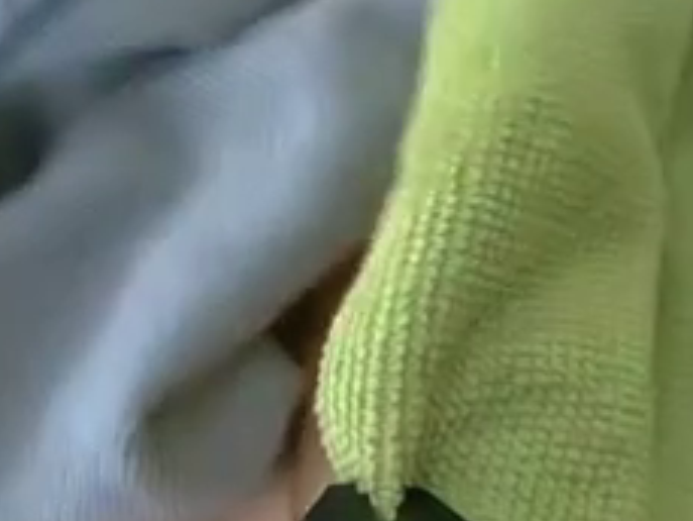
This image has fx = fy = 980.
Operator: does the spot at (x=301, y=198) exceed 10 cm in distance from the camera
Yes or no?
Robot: Yes.
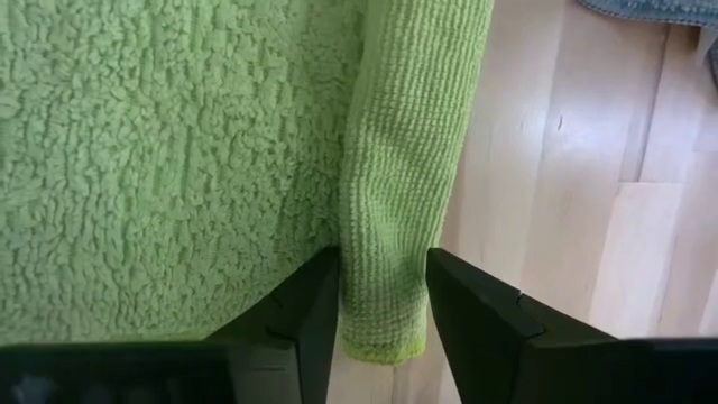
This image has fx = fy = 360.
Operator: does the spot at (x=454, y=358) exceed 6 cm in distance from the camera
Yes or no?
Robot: Yes.
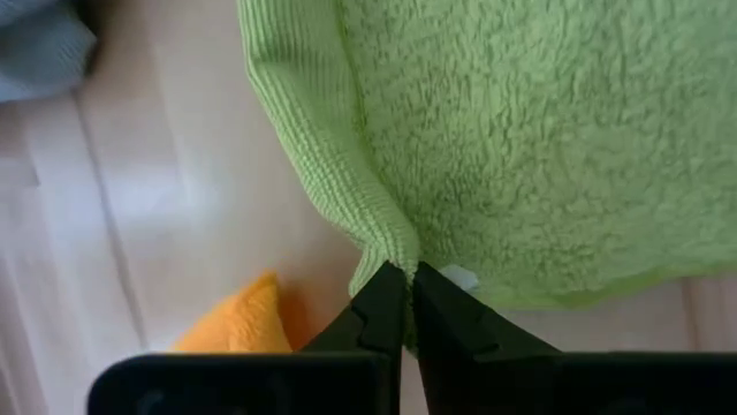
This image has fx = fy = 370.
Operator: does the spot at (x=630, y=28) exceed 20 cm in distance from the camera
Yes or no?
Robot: No.
